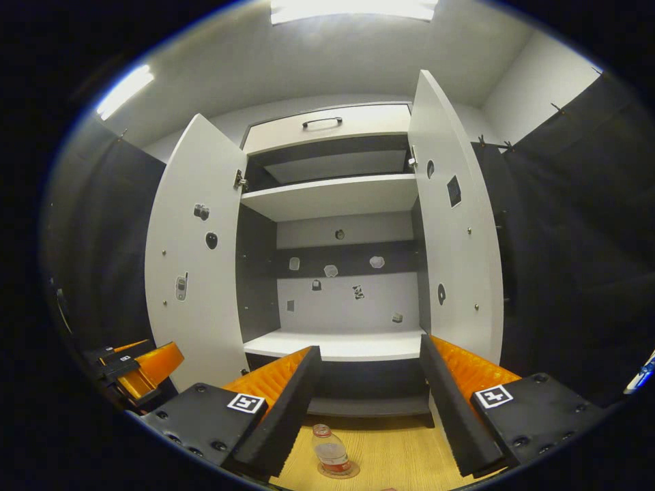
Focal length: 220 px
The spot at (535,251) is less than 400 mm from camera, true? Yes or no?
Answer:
No.
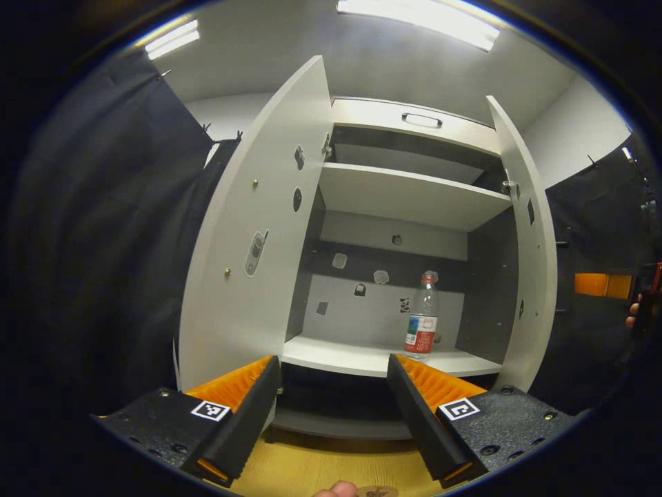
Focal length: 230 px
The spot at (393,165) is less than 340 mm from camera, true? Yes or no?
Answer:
No.
